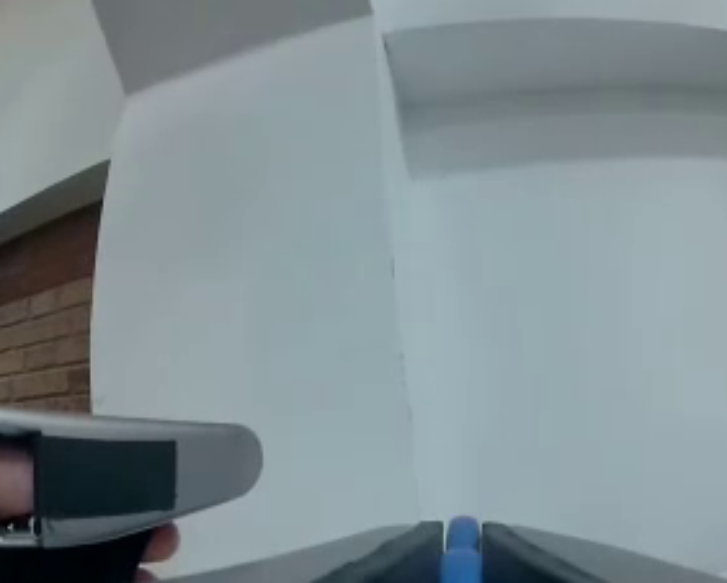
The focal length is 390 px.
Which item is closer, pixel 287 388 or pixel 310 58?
pixel 287 388

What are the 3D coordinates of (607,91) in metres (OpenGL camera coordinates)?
(0.391, 0.357, -0.545)

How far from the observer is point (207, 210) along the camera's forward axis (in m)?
0.46

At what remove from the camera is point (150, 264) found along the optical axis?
0.47 m

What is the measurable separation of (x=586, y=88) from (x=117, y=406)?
2.686 ft

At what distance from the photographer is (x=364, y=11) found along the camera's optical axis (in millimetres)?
472

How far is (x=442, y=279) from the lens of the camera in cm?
54.7

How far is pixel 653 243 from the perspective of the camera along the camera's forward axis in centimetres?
47.2

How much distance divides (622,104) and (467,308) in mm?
446

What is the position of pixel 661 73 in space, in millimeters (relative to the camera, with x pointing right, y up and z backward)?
(465, 385, -485)

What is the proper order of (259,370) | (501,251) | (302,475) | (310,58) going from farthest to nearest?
(501,251) → (310,58) → (259,370) → (302,475)

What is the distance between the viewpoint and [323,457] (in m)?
0.35

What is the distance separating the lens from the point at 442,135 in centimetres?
60.1

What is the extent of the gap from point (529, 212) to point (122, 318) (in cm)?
55.7

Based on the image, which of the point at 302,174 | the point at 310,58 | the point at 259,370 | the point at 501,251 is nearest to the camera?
the point at 259,370

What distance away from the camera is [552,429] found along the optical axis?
45.8 cm

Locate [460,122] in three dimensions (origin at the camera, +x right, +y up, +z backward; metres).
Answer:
(0.145, 0.277, -0.598)

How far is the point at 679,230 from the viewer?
18.27 inches

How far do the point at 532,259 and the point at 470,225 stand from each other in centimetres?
10.3

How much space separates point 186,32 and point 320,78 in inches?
9.12

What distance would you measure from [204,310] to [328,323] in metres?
0.14

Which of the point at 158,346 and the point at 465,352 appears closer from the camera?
the point at 158,346

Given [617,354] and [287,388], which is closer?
[287,388]
